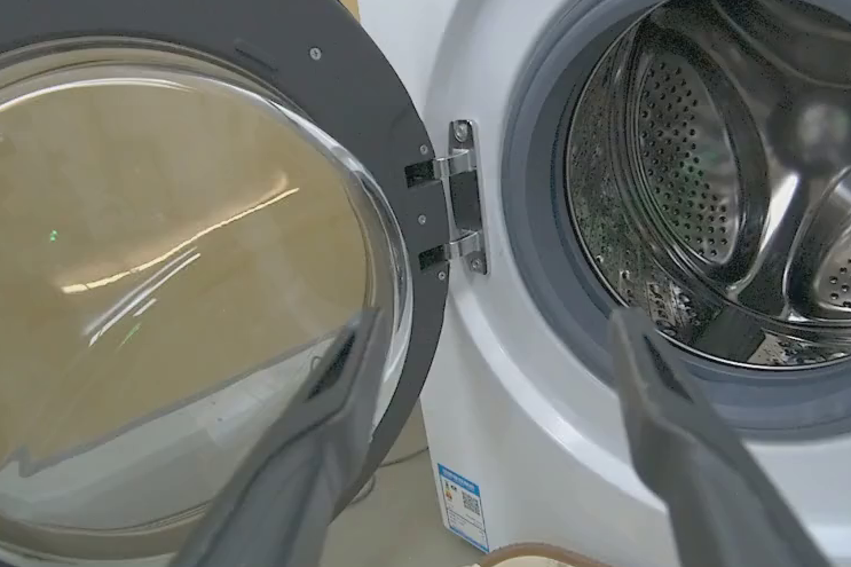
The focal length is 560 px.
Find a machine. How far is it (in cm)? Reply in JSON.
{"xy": [803, 118], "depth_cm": 64.9}
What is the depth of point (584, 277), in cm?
52.5
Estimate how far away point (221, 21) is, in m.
0.358
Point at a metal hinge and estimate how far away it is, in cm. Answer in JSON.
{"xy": [457, 167], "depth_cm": 48.6}
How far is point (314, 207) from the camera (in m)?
0.427
